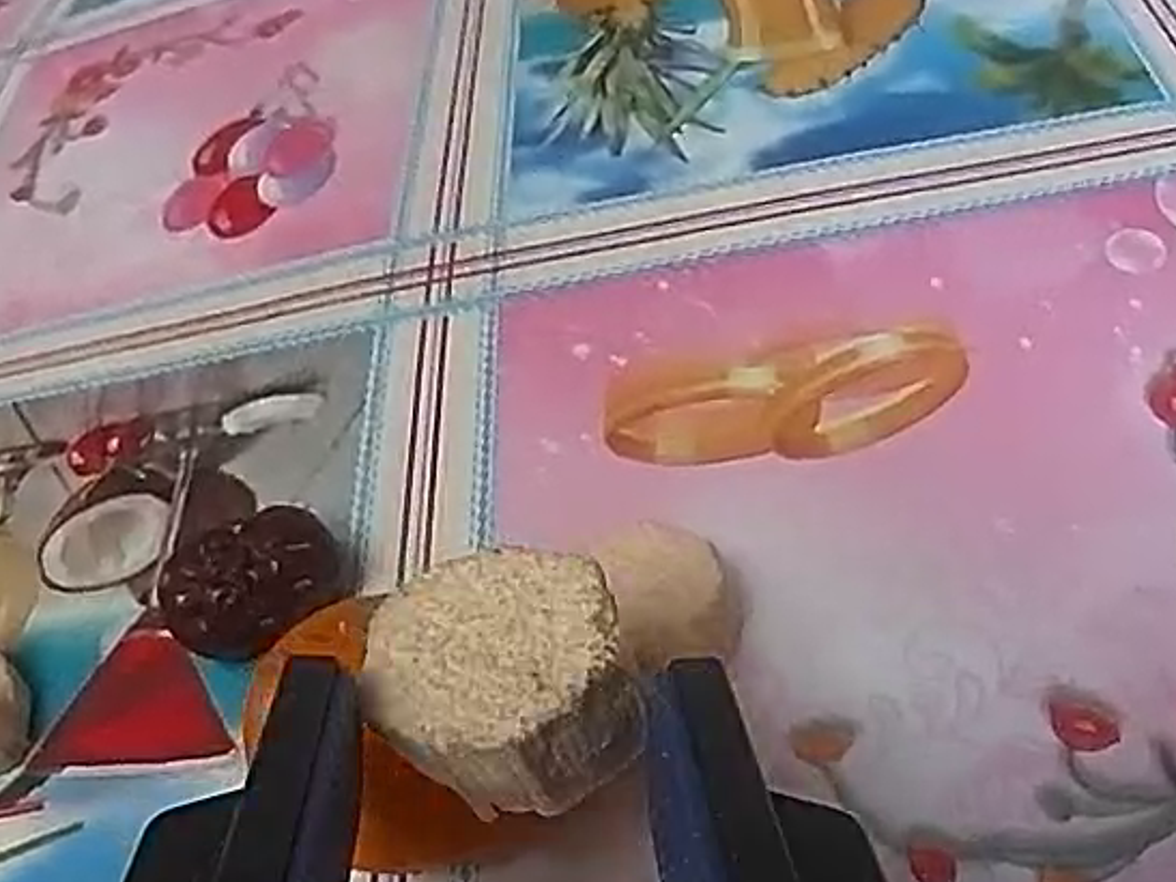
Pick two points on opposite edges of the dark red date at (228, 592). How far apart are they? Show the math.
Real size ≈ 2.7 cm
Opposite edges: (172, 631), (326, 525)
Size in the image = sqrt((326 - 172)^2 + (631 - 525)^2) = 187 px
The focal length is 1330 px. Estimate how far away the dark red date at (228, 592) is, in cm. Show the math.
Distance = focal length * real size / size in the image = 1330 * 2.7 / 187 = 19.2 cm
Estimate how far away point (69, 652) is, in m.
0.20
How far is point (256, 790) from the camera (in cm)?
10.0
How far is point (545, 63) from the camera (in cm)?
27.9
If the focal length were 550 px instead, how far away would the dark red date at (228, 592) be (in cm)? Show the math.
Distance = focal length * real size / size in the image = 550 * 2.7 / 187 = 7.9 cm
